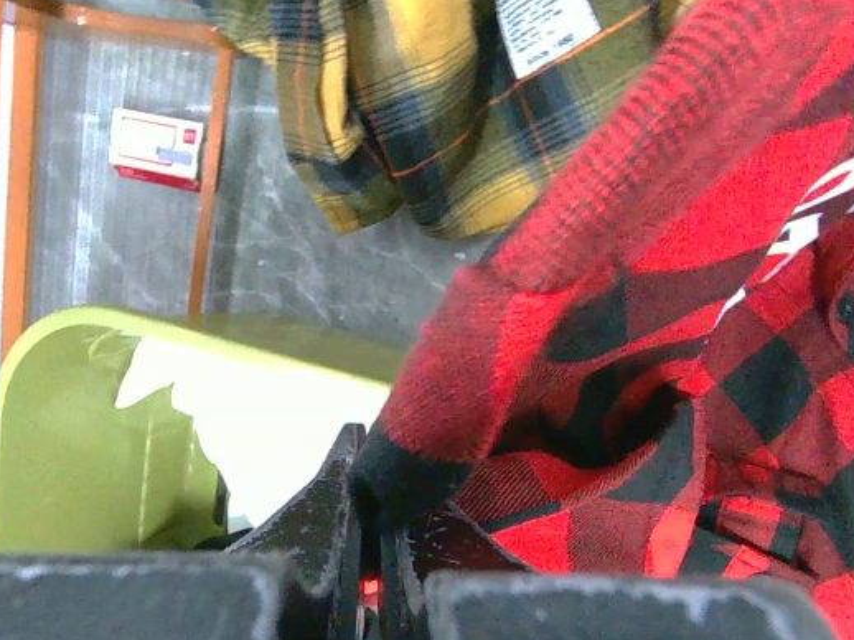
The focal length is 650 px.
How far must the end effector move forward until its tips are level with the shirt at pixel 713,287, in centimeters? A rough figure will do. 3 cm.
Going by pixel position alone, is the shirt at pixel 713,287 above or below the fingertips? Above.
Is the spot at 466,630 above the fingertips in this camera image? No.
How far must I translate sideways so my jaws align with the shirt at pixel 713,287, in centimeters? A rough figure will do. Right by 8 cm.
